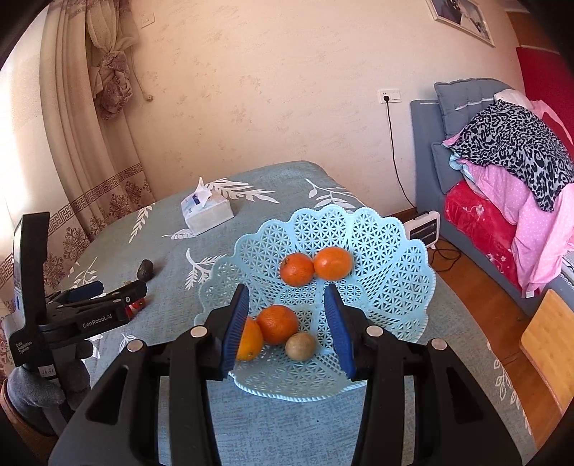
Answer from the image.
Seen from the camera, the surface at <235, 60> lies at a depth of 34.6 inches.
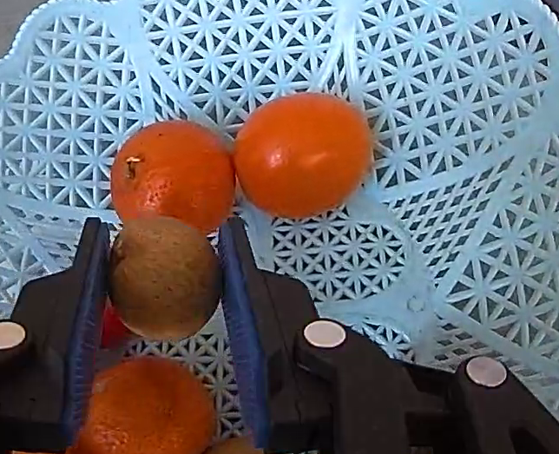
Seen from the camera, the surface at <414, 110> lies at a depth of 6.5 inches.
